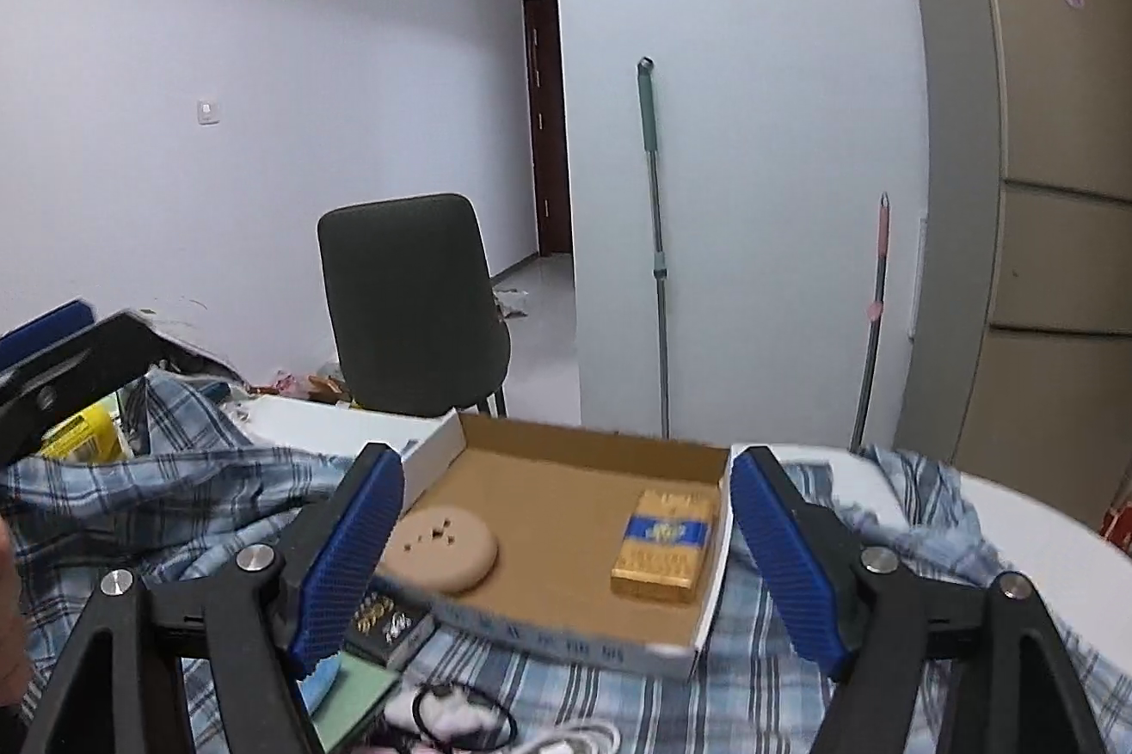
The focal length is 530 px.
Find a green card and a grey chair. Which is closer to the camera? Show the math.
Green card: pixel (359, 692), depth ≈ 20.2 cm
Grey chair: pixel (410, 305), depth ≈ 113.0 cm
Depths: 20.2 < 113.0
Answer: green card
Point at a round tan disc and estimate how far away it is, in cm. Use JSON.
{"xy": [440, 550], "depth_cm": 32.8}
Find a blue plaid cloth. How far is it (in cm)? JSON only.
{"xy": [634, 709], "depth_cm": 22.1}
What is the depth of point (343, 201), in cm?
230.1
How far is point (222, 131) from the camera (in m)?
1.59
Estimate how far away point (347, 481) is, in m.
0.10
